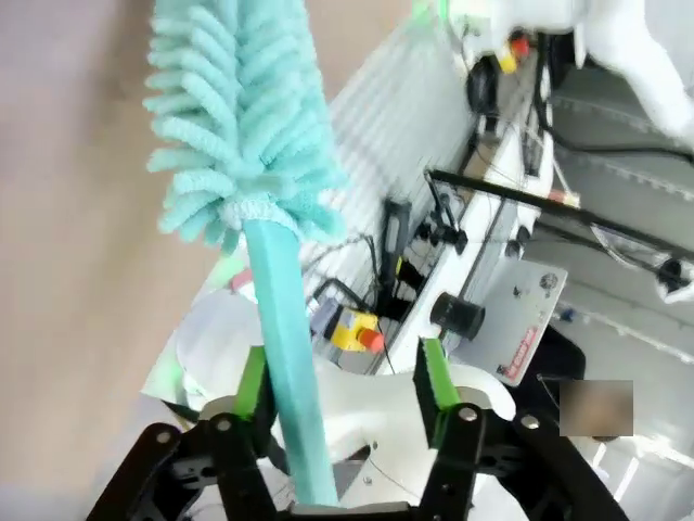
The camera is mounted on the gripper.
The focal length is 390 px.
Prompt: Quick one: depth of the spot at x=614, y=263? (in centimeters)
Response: 237.9 centimetres

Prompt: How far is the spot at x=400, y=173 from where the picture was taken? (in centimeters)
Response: 75.5 centimetres

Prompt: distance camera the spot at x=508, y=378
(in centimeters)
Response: 90.1 centimetres

